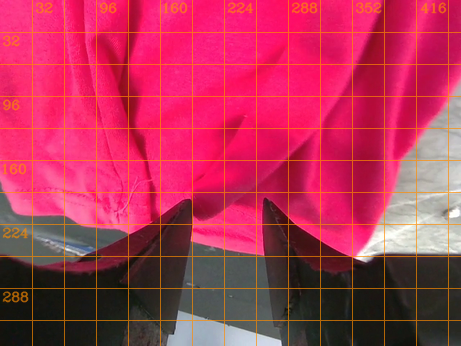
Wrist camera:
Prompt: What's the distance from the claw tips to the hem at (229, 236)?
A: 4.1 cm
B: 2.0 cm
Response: A

